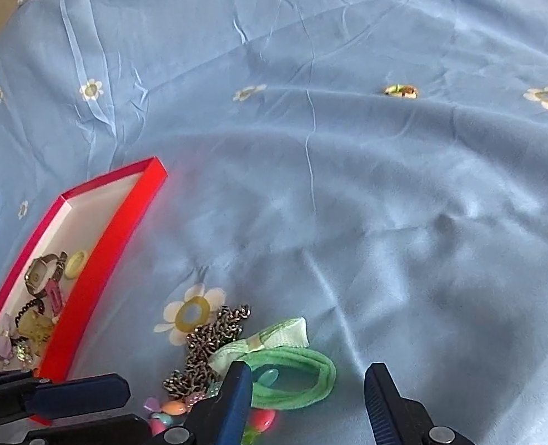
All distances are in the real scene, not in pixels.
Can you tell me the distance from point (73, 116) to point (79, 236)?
0.327 meters

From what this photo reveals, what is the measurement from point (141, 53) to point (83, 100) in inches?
5.39

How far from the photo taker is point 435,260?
5.99 inches

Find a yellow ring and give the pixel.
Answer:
(77, 263)

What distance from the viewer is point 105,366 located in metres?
0.195

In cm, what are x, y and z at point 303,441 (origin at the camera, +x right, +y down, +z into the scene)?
(1.0, 8.4, 11.1)

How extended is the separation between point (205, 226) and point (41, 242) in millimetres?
309

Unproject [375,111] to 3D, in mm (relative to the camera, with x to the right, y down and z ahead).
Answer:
(78, -91, 255)

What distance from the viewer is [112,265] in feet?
0.935

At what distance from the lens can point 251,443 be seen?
0.117 metres

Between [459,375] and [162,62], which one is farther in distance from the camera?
[162,62]

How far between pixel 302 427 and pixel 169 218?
0.736 feet

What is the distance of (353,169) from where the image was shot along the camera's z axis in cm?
22.3

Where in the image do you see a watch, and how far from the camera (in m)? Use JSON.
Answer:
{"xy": [39, 270], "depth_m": 0.346}

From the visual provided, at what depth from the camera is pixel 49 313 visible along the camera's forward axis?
0.945 ft

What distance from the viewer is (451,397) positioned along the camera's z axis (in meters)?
0.100

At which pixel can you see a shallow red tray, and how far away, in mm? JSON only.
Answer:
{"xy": [114, 257], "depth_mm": 289}

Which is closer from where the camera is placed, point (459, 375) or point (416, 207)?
point (459, 375)

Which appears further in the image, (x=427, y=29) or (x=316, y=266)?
(x=427, y=29)

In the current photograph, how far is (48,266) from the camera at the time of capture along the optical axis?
35.9 centimetres
